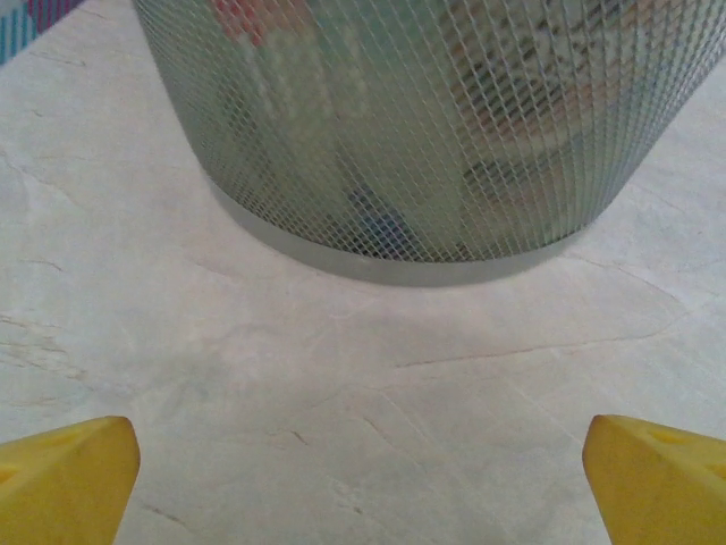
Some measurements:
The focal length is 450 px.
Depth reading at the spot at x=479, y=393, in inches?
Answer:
~5.9 inches.
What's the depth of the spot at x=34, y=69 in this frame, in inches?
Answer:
~10.0 inches.
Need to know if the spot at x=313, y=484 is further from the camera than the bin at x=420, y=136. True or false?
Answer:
True.
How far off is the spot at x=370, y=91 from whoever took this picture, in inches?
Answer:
~4.0 inches.
